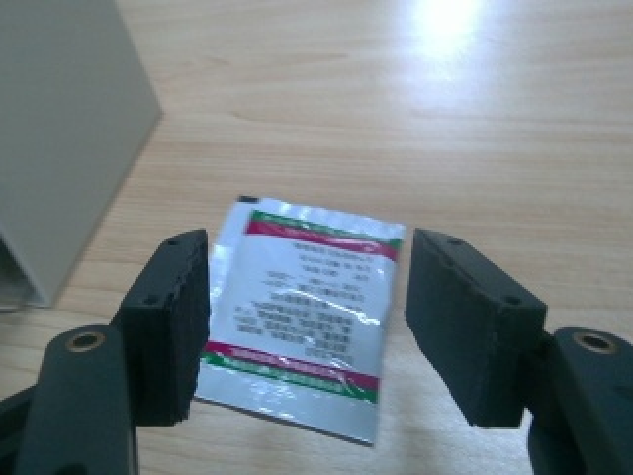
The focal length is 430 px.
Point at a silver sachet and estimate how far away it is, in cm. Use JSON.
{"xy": [301, 315], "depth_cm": 14.5}
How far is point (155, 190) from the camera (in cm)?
20.6
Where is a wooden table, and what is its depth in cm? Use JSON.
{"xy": [487, 127], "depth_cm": 19.1}
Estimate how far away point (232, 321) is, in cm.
14.8
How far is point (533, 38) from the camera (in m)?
0.225
